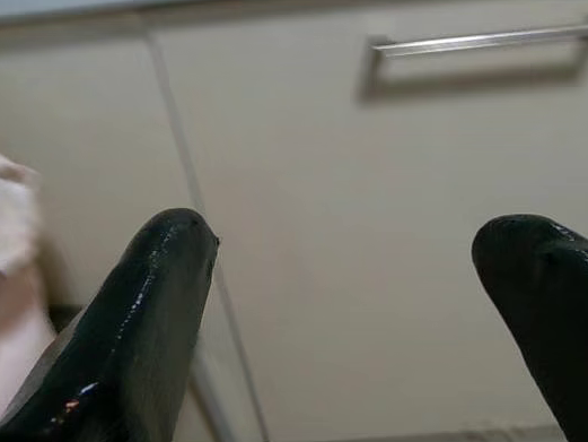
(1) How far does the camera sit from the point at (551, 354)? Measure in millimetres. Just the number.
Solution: 78
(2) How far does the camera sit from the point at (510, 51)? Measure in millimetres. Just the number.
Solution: 378
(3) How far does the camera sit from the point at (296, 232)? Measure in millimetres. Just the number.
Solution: 509
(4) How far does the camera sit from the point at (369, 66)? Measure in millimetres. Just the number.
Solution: 397
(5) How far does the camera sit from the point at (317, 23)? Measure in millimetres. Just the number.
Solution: 380
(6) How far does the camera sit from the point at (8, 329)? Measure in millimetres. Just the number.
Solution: 340
